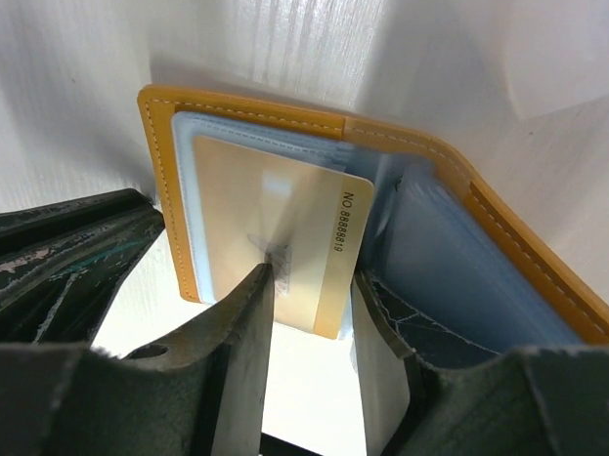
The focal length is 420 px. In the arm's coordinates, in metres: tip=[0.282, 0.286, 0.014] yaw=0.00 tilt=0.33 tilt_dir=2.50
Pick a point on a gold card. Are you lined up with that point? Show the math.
Gold card: at (280, 232)
Spot straight below the gripper: (311, 270)
Error right in the picture ≈ -0.009 m
Error up in the picture ≈ 0.019 m
Picture right, in the arm's axes = (cos(yaw), sin(yaw)) = (cos(0.00), sin(0.00)) = (1.000, 0.000)
Picture up, in the arm's axes = (-sin(yaw), cos(yaw)) = (0.000, 1.000)
Move = error right × picture right + error up × picture up = -0.009 × (1.000, 0.000) + 0.019 × (0.000, 1.000) = (-0.009, 0.019) m
New position = tip + move = (0.282, 0.286) + (-0.009, 0.019) = (0.273, 0.305) m
Length of the move = √((-0.009)² + 0.019²) = 0.021 m
Lined up (within 0.02 m)? 0.021 ≥ 0.02, so no
